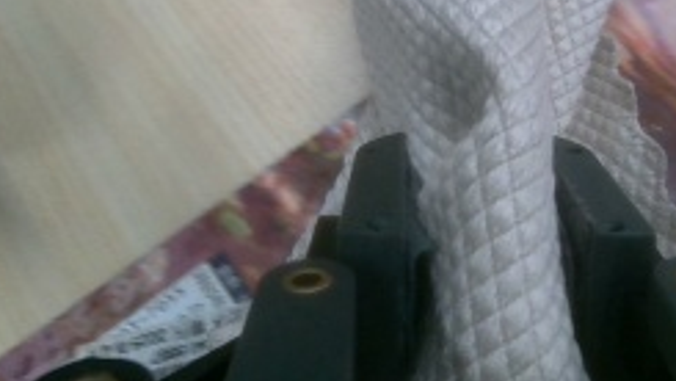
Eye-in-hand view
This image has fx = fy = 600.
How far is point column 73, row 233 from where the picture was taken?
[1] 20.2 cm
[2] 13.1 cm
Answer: 2
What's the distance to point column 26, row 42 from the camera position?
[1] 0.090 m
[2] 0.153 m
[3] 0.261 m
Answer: 2
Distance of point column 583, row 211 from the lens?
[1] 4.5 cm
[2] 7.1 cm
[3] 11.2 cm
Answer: 2
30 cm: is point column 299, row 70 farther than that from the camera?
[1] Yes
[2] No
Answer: 2
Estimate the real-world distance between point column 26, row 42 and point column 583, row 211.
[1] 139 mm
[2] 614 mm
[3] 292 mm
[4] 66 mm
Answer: 1
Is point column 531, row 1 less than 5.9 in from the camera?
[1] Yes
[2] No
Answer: 1
